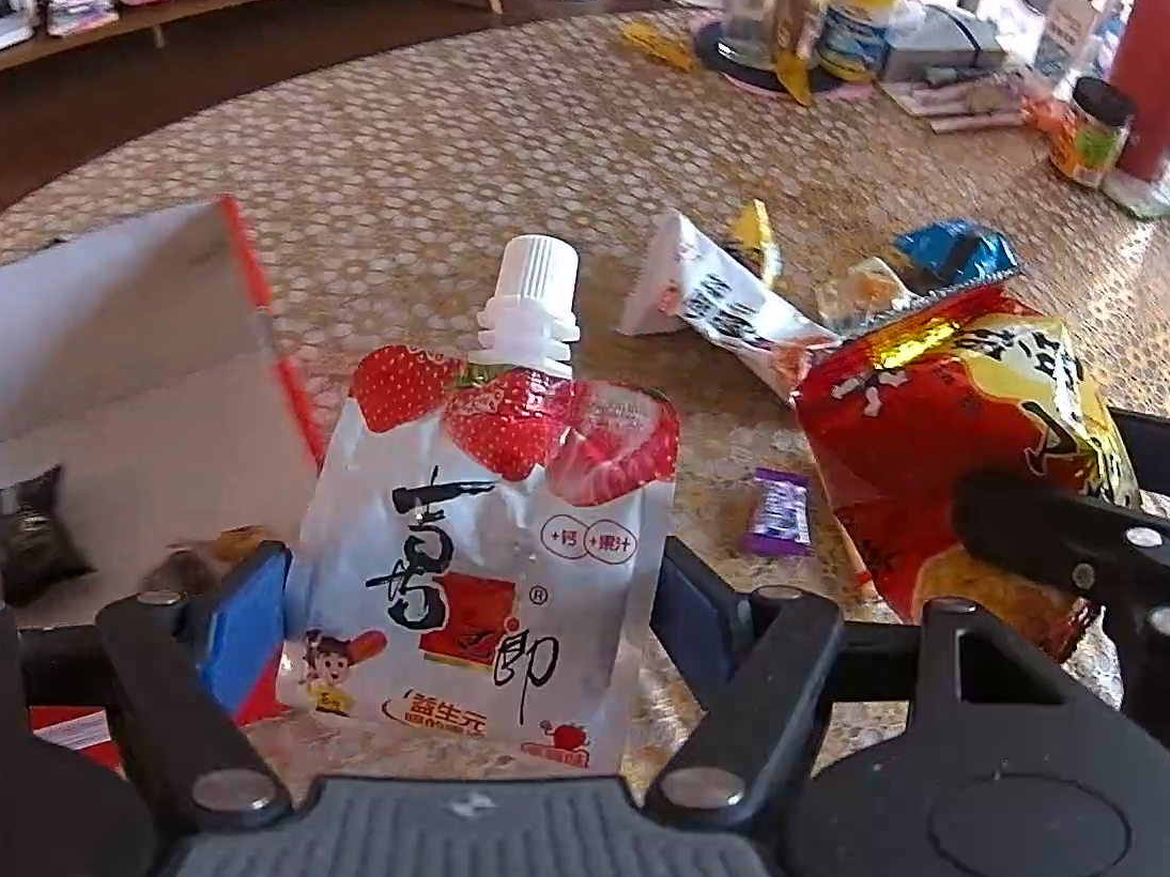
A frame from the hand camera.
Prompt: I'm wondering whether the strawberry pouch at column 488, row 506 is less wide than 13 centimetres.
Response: Yes.

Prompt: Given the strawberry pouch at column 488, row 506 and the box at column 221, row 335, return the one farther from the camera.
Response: The box.

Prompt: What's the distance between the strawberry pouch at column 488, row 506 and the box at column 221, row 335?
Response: Roughly 12.5 inches.

